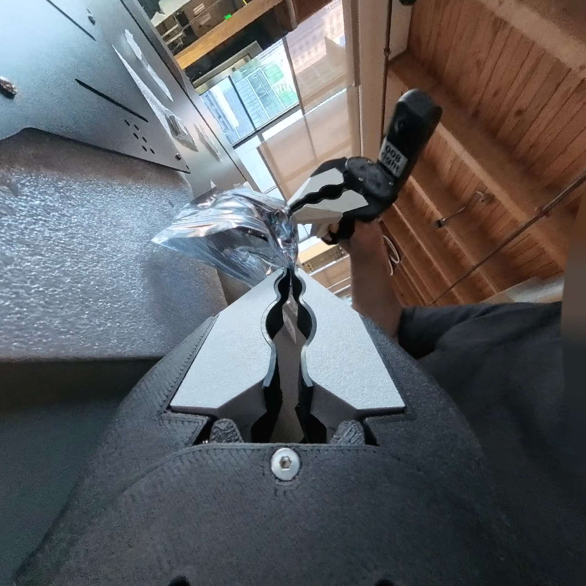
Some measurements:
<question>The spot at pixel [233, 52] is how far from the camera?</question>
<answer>2847 millimetres.</answer>
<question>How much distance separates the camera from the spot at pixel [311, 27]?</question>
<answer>2843 millimetres.</answer>
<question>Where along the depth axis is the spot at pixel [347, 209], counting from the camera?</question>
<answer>265 millimetres.</answer>
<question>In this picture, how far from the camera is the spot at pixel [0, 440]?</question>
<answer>53 millimetres.</answer>
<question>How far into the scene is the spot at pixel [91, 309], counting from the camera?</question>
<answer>83 millimetres.</answer>
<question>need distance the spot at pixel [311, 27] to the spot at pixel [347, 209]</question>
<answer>3940 millimetres.</answer>
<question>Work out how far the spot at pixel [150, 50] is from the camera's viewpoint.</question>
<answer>355 millimetres.</answer>
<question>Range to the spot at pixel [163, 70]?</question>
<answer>377 millimetres.</answer>
